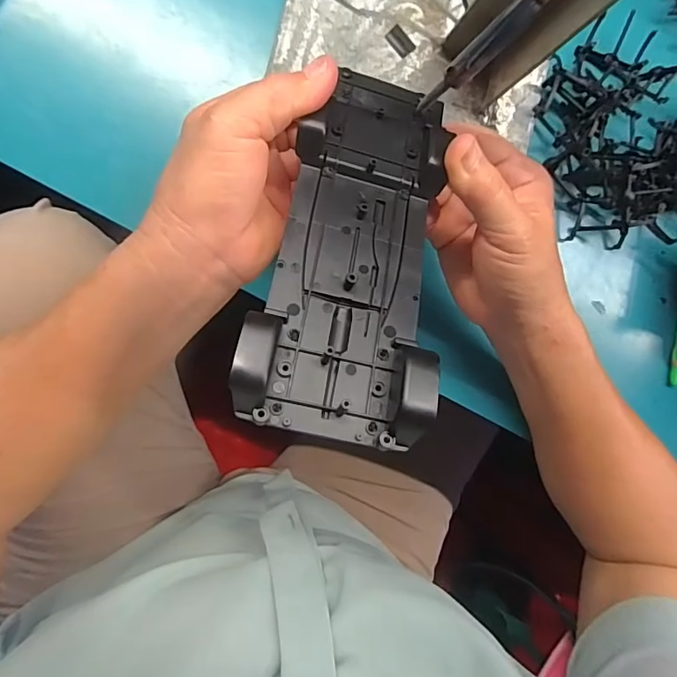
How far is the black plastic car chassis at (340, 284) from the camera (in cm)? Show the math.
Edges: (406, 88), (319, 438)
Real size ≈ 16.7 cm
Apparent size = sqrt((406 - 319)^2 + (438 - 88)^2) = 361 px
Focal length ≈ 490 px
Distance from the camera = focal length * real size / apparent size = 490 * 16.7 / 361 = 22.7 cm
